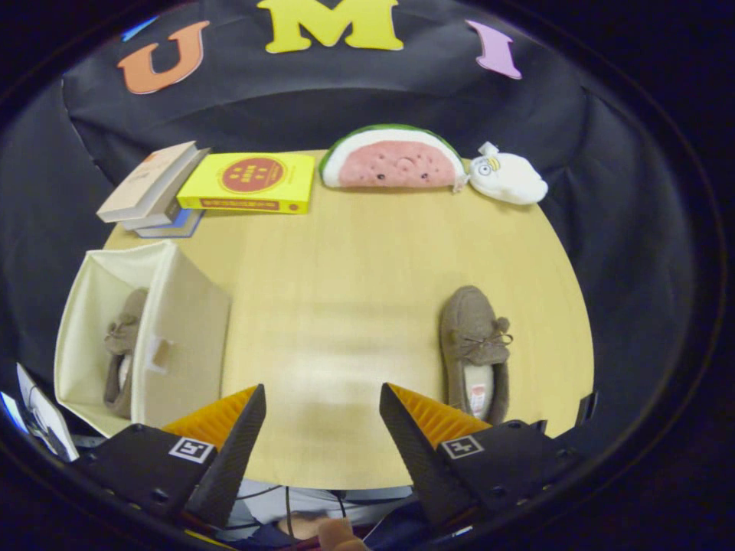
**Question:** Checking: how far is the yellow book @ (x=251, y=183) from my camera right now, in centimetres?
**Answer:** 40.8 centimeters

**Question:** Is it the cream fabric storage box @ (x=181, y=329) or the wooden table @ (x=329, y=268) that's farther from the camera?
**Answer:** the wooden table

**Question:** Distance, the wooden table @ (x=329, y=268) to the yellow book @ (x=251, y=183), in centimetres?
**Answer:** 25.1 centimeters

